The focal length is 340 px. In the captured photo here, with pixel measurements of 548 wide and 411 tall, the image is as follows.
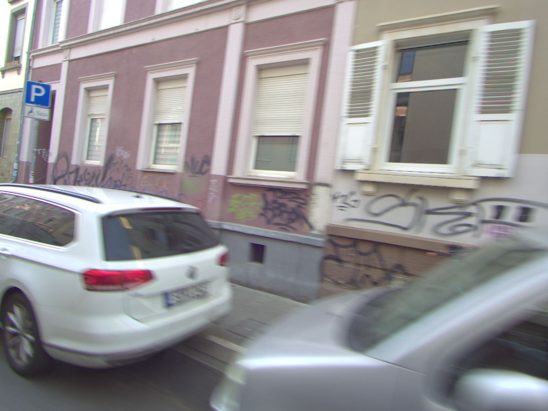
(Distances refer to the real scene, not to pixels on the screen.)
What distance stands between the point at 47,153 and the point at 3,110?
8.10 feet

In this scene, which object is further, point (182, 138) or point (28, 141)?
point (28, 141)

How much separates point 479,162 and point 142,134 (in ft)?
21.1

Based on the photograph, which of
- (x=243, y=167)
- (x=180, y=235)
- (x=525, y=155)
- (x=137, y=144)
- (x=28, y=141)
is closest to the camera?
(x=180, y=235)

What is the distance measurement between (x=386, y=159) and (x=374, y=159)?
235mm

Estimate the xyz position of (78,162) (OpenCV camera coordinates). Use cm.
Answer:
(-524, -110, 886)

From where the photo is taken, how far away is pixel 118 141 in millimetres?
7862

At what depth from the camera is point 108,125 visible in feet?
26.7

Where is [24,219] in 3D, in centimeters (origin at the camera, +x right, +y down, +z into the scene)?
(-226, 12, 295)

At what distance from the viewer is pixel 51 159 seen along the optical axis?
935 centimetres

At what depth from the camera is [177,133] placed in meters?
7.39

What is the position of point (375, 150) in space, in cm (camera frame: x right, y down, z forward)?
(147, -77, 501)

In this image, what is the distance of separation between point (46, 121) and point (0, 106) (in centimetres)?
735

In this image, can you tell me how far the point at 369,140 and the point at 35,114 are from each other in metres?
6.03

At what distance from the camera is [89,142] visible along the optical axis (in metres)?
9.02

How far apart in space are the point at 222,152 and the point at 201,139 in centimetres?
60

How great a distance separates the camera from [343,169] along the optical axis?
17.0 feet

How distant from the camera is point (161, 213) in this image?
9.76ft

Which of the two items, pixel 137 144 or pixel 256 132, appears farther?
pixel 137 144

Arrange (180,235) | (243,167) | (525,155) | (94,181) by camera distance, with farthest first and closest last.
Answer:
1. (94,181)
2. (243,167)
3. (525,155)
4. (180,235)

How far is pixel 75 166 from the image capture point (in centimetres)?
878

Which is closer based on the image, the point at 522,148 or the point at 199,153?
the point at 522,148

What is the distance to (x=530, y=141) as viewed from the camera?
416 cm
